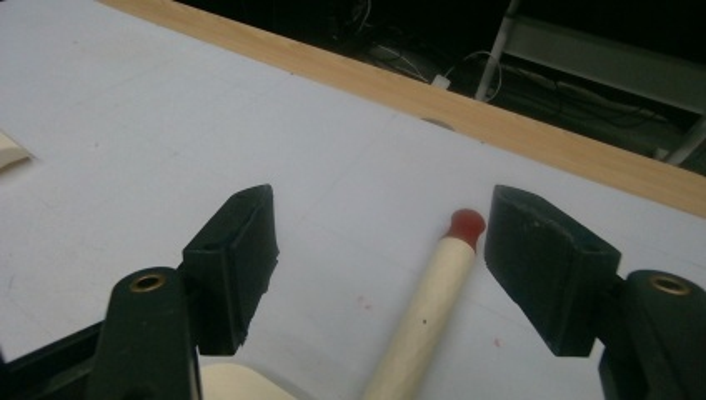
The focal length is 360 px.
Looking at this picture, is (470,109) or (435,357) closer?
(435,357)

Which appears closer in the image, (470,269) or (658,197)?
(470,269)

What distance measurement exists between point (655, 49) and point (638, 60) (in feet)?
0.172

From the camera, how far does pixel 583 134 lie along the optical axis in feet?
4.930

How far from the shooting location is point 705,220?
0.259 meters

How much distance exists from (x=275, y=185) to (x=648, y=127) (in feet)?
5.746

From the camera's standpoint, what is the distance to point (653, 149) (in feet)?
4.813

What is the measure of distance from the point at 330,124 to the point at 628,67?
1.446m

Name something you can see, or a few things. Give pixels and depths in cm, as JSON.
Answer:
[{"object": "pale handle", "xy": [425, 309], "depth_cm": 18.9}]

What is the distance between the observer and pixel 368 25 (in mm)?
1763

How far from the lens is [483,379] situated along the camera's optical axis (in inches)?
7.05

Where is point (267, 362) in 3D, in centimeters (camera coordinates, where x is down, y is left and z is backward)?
(8.1, 4.2, -17.9)

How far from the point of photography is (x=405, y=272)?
21.8 centimetres

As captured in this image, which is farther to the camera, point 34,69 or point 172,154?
point 34,69

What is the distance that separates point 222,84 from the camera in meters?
0.349

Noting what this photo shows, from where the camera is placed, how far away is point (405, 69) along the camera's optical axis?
174.3 cm

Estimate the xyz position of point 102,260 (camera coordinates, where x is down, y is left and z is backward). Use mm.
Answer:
(36, 147, -211)

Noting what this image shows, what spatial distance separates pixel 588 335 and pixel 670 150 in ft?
6.087
